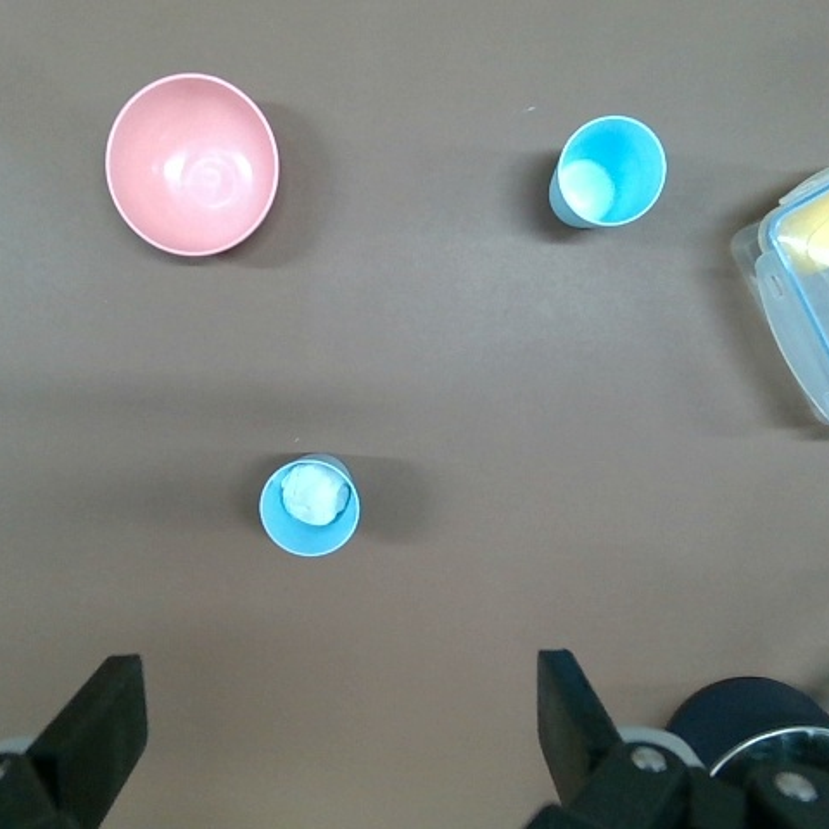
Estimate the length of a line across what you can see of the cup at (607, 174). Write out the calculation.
Actual size ≈ 8.2 cm
Endpoints: (607, 116), (607, 225)
Apparent size = 225 - 116 = 109 px
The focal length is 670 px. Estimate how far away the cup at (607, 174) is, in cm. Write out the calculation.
Depth = focal length × actual size / apparent size = 670 × 8.2 / 109 = 50.4 cm
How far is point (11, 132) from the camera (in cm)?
55.7
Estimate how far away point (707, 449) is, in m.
0.575
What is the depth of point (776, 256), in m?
0.484
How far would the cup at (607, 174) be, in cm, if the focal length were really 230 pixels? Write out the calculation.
Depth = focal length × actual size / apparent size = 230 × 8.2 / 109 = 17.3 cm
